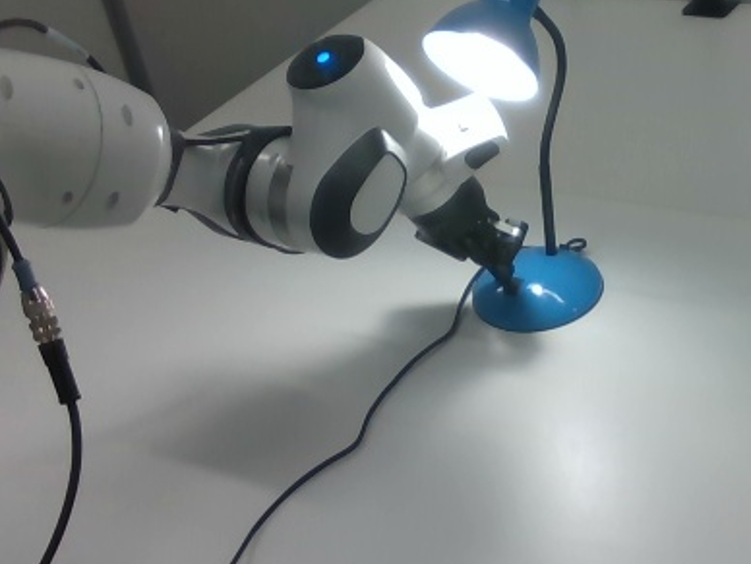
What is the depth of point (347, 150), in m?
0.95
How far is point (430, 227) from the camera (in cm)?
110.4
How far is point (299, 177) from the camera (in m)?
0.94
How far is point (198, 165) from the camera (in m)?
0.97
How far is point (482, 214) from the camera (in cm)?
112.1
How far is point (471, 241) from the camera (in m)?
1.14
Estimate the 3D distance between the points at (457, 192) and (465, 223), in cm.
3.6
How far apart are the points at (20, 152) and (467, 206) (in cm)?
46.5
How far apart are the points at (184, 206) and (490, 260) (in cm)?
32.9
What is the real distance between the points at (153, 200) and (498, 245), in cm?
45.6
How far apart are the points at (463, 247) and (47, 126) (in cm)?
51.5
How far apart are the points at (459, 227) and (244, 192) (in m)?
0.22
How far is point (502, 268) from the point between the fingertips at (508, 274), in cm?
2.9
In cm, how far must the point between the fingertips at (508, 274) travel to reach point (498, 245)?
5.3
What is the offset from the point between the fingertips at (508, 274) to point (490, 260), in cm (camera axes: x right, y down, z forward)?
-1.6, -1.5, -5.0
